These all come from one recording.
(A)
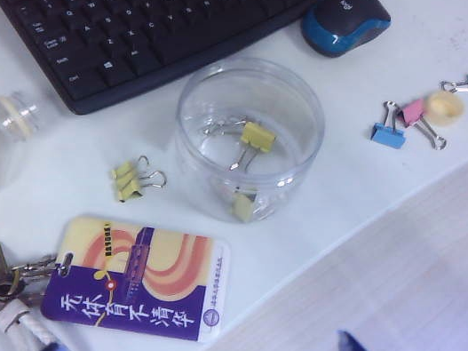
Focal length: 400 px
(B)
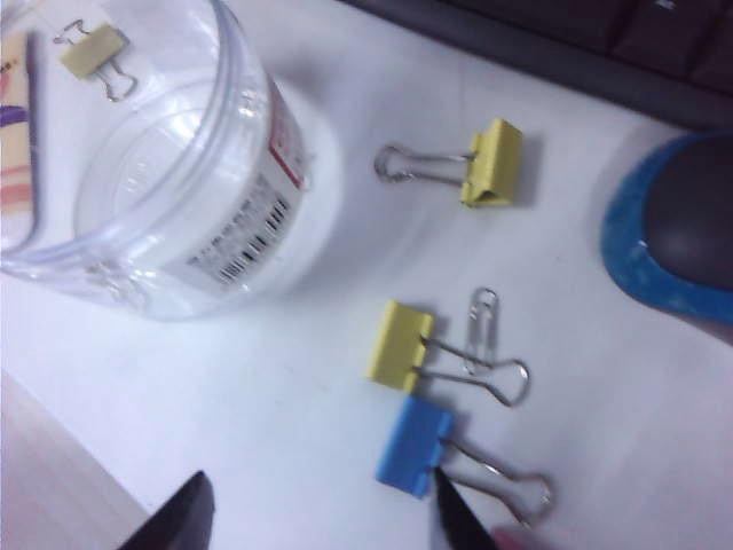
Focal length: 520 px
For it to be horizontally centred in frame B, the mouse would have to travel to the left.
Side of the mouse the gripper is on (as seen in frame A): left
